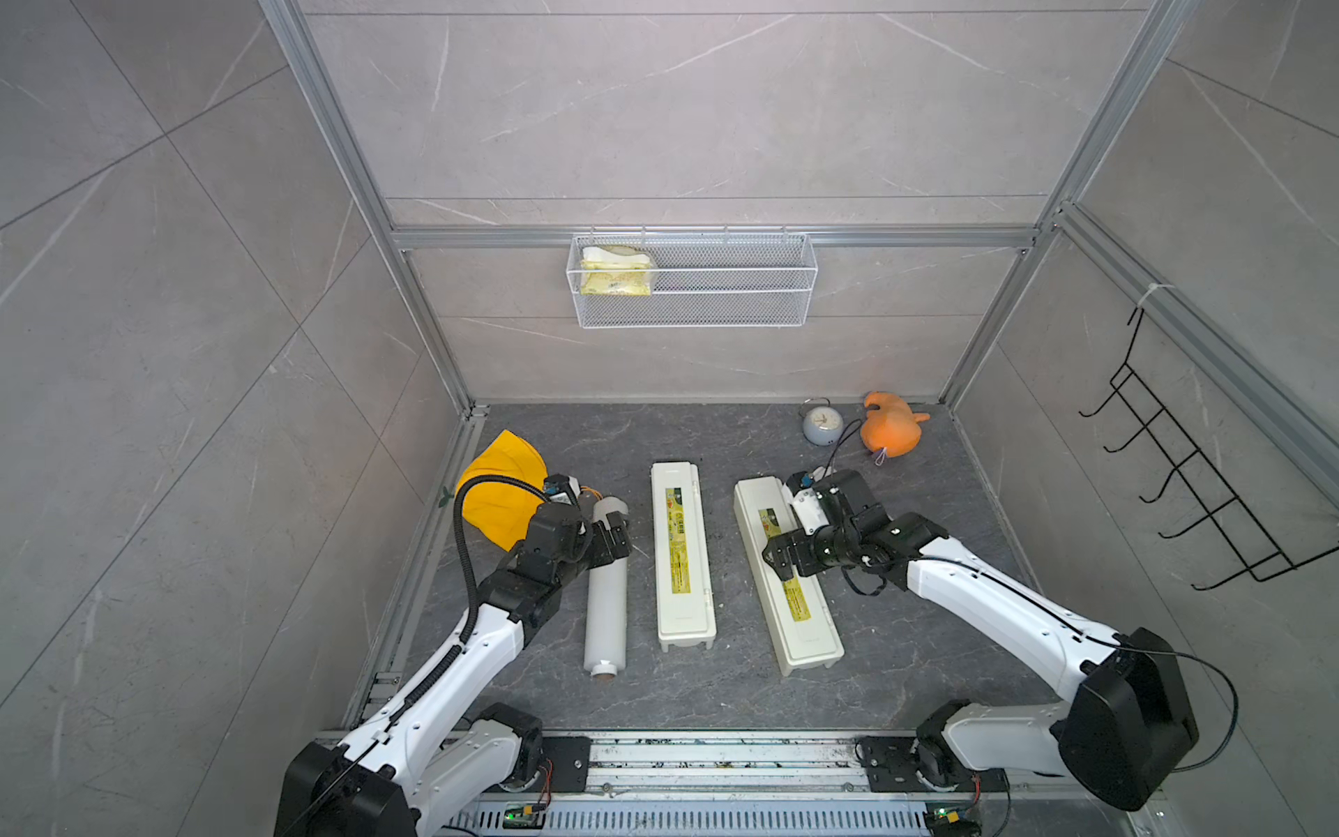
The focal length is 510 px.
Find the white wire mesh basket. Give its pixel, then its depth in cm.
(778, 286), 89.6 cm
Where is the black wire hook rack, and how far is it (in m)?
(1225, 519), 0.652 m
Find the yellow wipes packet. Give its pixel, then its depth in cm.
(607, 270), 88.9 cm
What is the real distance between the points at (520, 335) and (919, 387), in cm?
95.6
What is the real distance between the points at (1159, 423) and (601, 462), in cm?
95.5
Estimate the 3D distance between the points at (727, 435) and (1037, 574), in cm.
67.4
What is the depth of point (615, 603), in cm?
86.9
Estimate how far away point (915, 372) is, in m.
1.193
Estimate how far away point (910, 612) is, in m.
0.905
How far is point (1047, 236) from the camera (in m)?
0.920
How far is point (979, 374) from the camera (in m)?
1.179
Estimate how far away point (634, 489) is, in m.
1.077
